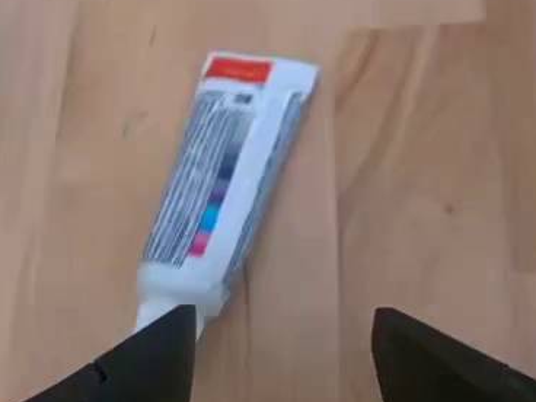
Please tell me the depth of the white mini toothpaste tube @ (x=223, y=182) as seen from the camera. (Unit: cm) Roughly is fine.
13
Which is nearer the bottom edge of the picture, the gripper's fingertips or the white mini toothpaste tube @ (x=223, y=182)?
the gripper's fingertips
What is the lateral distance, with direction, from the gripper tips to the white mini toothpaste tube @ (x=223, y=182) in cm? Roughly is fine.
left: 2
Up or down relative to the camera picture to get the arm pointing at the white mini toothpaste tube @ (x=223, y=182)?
up
